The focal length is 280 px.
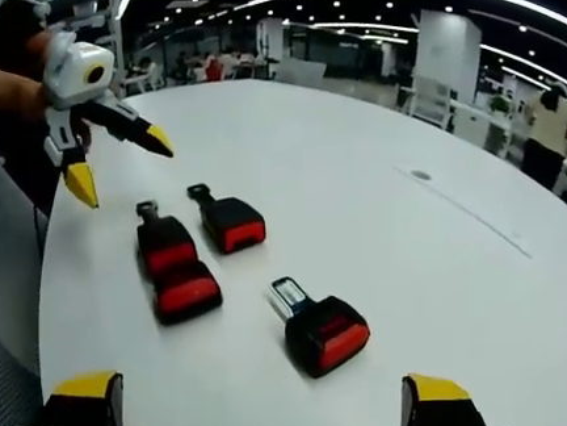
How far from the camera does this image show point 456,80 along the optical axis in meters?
3.958

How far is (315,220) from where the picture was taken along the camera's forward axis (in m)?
0.343

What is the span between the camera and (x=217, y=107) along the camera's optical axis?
3.077 ft

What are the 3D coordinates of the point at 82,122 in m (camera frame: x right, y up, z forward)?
(-0.243, 0.120, 0.266)

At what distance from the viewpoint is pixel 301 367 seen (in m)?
0.181

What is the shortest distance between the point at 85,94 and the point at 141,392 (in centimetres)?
30.3

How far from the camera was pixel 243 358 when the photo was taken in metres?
0.185

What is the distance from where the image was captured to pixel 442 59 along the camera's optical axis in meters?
4.051

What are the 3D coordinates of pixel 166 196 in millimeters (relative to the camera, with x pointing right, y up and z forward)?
(-170, 27, 381)

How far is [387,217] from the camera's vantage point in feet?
1.175

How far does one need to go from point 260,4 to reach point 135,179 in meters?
7.003

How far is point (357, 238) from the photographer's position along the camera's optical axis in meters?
0.315

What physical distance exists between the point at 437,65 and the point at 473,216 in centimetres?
546.6

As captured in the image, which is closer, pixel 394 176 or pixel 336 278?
pixel 336 278

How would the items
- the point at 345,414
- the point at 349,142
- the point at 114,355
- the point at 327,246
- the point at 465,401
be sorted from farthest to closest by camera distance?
the point at 349,142
the point at 327,246
the point at 114,355
the point at 345,414
the point at 465,401

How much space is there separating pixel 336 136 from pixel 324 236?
405 millimetres

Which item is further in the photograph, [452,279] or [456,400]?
[452,279]

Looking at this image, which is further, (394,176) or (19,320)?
(394,176)

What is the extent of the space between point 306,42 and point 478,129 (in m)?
4.877

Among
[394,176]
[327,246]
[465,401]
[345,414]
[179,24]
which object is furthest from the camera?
[179,24]

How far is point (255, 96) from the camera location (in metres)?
1.134

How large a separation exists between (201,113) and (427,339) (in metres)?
0.865

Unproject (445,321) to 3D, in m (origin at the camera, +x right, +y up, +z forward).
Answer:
(0.157, -0.096, 0.217)
